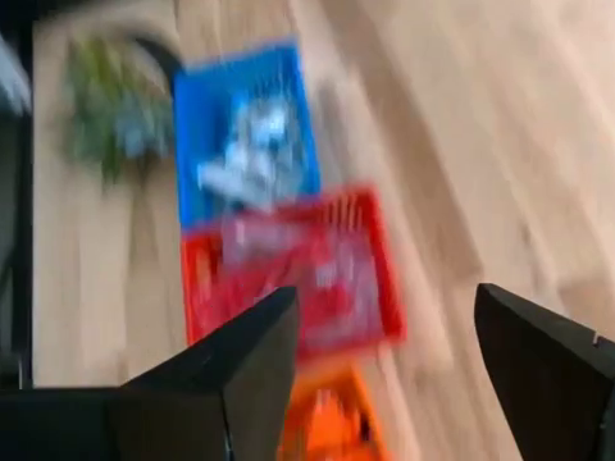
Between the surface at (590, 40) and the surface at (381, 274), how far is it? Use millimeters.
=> 286 mm
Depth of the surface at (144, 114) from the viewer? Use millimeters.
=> 370 mm
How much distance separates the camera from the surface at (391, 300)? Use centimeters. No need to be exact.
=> 27 cm
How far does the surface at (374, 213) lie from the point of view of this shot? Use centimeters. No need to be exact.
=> 29 cm
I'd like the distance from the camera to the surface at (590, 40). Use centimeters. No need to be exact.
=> 34 cm
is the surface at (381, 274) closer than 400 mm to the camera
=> yes
